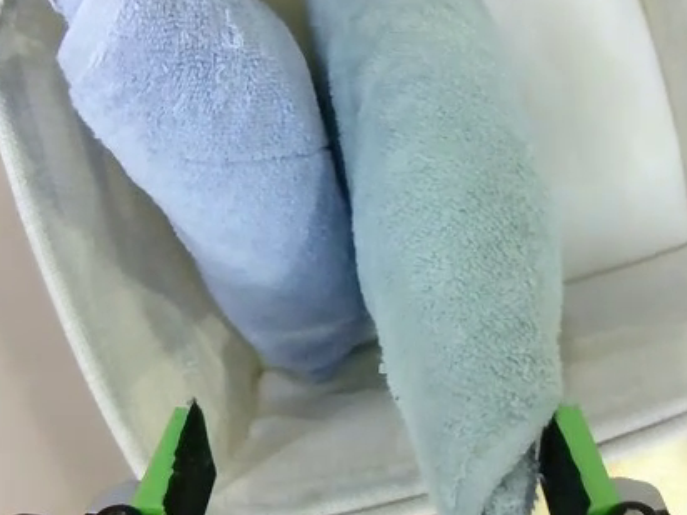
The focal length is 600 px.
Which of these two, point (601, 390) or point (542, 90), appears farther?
point (542, 90)

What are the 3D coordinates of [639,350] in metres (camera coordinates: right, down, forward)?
(0.119, 0.038, 0.224)

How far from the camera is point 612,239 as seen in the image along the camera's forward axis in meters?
0.303

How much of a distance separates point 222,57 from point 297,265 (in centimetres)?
9.7

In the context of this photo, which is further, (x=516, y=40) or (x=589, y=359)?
(x=516, y=40)

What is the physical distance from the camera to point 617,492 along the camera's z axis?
98 mm

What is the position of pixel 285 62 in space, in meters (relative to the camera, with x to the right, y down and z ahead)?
(-0.019, -0.065, 0.196)

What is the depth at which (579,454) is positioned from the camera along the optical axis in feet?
0.360

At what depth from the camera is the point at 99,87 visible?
14.7 cm

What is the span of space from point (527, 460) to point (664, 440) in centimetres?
9.1

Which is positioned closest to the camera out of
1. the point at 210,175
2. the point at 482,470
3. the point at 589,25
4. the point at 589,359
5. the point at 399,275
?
the point at 482,470

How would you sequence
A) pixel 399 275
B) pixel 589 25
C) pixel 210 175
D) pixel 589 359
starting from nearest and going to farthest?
pixel 399 275
pixel 210 175
pixel 589 359
pixel 589 25

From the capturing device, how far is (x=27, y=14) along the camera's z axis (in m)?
0.180

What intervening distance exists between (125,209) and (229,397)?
0.100 m

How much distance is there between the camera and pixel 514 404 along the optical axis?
0.421 ft

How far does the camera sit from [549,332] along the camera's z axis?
0.466ft

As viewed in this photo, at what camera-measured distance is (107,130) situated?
0.166m

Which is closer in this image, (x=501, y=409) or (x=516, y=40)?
(x=501, y=409)

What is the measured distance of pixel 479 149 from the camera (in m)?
0.165

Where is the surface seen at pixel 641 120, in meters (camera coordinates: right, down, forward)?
(0.155, -0.072, 0.286)

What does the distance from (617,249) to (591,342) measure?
0.081 metres

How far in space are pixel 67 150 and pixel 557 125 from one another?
9.02 inches

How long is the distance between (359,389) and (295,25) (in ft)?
0.587
